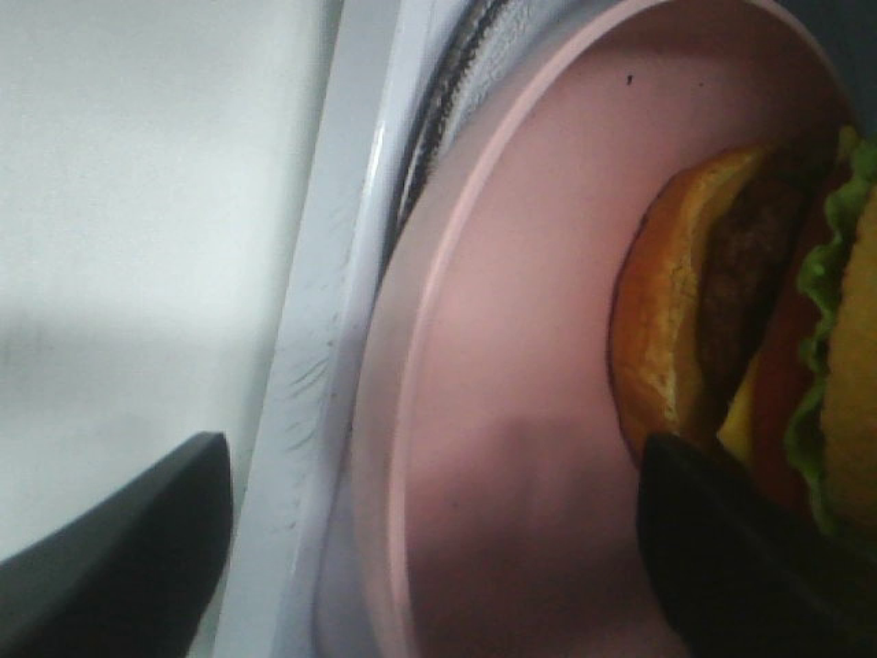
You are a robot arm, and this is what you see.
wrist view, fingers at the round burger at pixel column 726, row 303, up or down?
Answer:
up
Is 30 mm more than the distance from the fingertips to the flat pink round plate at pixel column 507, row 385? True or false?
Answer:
false
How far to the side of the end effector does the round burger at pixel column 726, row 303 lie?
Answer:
70 mm to the right
